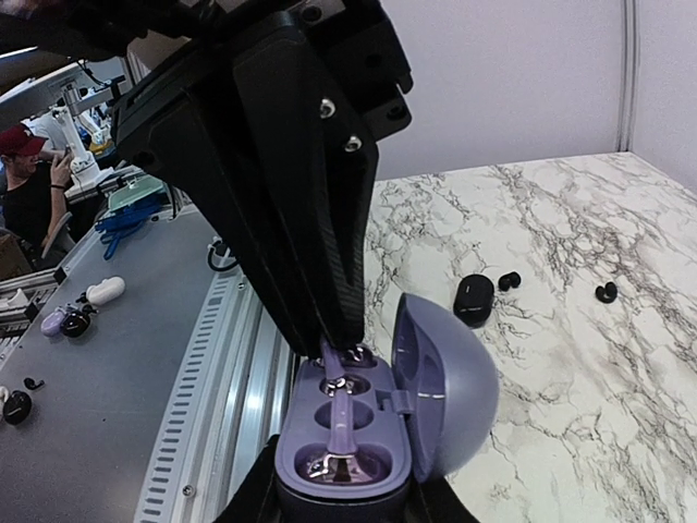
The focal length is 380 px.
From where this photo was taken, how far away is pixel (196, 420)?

31.9 cm.

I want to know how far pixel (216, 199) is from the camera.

9.3 cm.

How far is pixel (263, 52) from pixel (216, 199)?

4.0 cm.

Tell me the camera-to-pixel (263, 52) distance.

8.4 cm.

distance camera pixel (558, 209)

50.2 cm.

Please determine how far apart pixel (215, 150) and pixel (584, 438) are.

31.5 cm.

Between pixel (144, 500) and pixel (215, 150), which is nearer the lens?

Pixel (215, 150).

